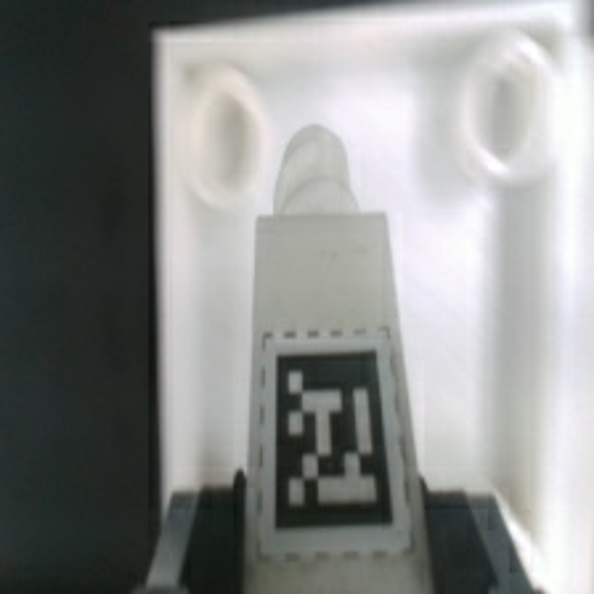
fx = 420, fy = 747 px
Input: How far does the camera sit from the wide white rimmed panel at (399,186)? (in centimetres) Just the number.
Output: 19.4
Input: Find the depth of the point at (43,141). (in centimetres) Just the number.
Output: 19.6
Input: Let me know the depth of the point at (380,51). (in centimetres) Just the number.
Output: 19.2
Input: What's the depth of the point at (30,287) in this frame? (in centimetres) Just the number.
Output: 19.8
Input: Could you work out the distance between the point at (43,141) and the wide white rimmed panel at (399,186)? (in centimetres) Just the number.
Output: 16.6
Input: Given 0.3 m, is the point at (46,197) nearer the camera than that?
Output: yes
